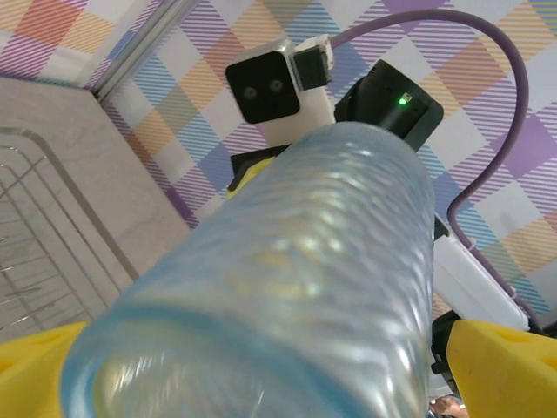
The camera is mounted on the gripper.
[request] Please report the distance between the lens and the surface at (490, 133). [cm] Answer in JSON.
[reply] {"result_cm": 65.0}
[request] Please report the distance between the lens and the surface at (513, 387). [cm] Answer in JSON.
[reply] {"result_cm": 6.9}
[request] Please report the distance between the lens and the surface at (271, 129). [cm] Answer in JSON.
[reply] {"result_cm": 23.2}
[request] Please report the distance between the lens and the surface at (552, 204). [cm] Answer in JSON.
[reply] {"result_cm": 64.9}
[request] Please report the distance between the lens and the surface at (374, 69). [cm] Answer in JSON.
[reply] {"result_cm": 27.8}
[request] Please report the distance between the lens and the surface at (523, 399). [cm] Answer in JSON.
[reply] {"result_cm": 6.7}
